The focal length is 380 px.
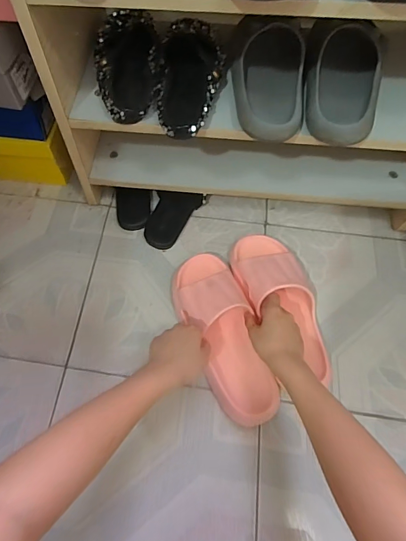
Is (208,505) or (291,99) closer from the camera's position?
(291,99)

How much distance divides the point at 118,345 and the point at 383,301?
1.483ft

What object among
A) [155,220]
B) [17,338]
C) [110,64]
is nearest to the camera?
[110,64]

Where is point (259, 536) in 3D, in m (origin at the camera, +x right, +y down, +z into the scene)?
(0.069, 0.337, 0.544)

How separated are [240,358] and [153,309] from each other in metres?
0.161

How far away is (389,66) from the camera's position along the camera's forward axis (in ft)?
2.022

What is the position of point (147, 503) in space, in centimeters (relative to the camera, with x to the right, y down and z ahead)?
(-7.8, 31.0, 55.1)

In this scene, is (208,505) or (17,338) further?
(17,338)

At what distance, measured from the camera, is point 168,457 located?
1.874 feet

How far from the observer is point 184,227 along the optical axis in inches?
27.80

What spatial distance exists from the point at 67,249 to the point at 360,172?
1.812 feet

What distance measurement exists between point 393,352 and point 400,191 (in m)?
0.275

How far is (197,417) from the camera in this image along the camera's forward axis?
0.588 meters

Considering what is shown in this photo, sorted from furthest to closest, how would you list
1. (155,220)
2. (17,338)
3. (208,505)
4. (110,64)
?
(155,220) → (17,338) → (208,505) → (110,64)

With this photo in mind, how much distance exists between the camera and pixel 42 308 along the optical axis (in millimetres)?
638

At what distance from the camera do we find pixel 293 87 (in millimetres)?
500

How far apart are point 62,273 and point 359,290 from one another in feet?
1.710

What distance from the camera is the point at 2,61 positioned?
43.8cm

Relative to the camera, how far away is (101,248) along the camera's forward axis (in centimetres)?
69.0

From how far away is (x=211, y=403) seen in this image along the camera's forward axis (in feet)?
1.950

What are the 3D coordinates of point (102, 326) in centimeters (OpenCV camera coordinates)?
(-16.9, 9.1, 63.6)

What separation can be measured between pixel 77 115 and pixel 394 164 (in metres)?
0.539
